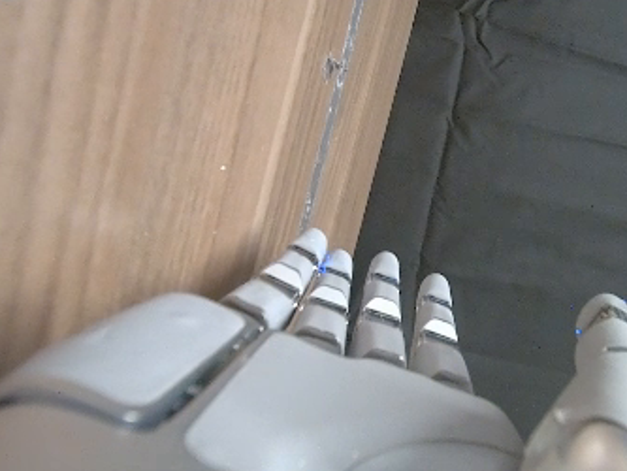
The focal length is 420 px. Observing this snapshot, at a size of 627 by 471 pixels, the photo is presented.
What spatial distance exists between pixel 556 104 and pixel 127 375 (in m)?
0.562

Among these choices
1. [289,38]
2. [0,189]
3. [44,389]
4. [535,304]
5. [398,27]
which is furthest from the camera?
[535,304]

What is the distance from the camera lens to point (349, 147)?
0.366m

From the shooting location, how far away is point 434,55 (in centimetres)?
52.3

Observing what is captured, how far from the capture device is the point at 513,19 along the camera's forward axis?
1.631 ft

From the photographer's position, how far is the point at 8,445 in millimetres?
60

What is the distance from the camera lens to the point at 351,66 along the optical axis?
30.6cm

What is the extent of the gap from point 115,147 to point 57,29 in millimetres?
28

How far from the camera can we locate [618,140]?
46.6 cm

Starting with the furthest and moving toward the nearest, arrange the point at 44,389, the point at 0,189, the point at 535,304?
the point at 535,304
the point at 0,189
the point at 44,389

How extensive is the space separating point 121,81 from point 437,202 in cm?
45.7

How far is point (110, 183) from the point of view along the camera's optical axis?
4.86 inches

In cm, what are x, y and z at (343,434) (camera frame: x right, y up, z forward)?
(0.5, -2.8, 6.3)

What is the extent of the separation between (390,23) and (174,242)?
32.5 centimetres

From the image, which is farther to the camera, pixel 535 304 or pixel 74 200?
pixel 535 304

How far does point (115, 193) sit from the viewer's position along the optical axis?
4.96 inches

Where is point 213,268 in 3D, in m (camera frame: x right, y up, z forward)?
(-0.038, -0.013, 0.188)

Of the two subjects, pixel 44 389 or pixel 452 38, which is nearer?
pixel 44 389

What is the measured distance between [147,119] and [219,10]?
0.043 meters

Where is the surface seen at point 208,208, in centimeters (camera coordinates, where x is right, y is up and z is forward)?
(-3.6, 0.9, 17.2)

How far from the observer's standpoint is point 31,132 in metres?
0.100

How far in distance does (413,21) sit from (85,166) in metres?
0.507

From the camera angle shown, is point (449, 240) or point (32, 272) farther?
point (449, 240)
